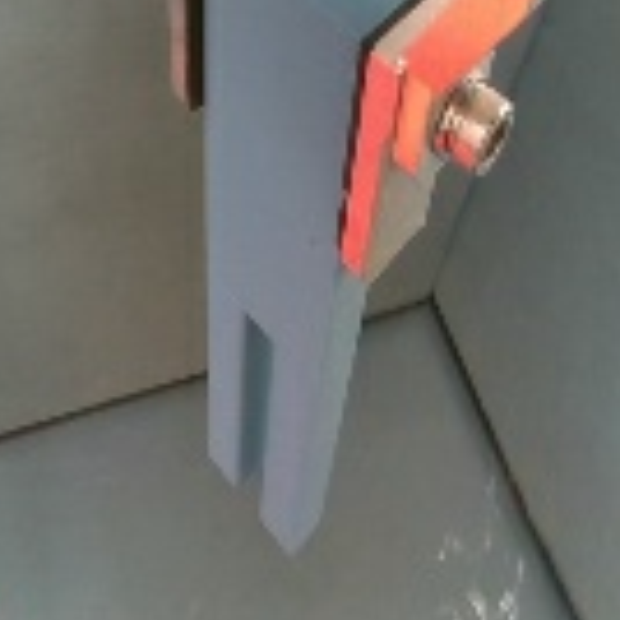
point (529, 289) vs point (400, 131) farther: point (529, 289)
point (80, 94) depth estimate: 337 mm
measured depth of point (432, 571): 367 mm
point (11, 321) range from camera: 342 mm
